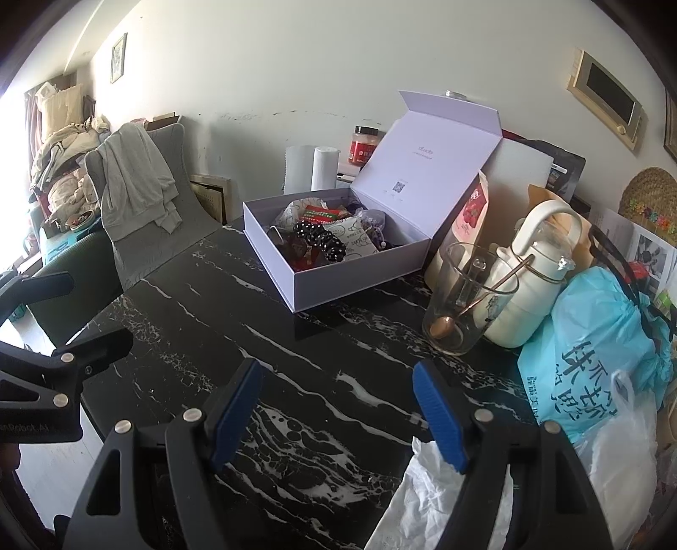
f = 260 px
Q1. Are the camera and the point at (291, 116) separated by more than 100 centimeters?
A1. No

Q2. What's the depth to the point at (379, 259) (cm)?
A2. 33.5

Q3. For this image, determine the depth of the point at (118, 364). Answer in cm.
A3. 21.7

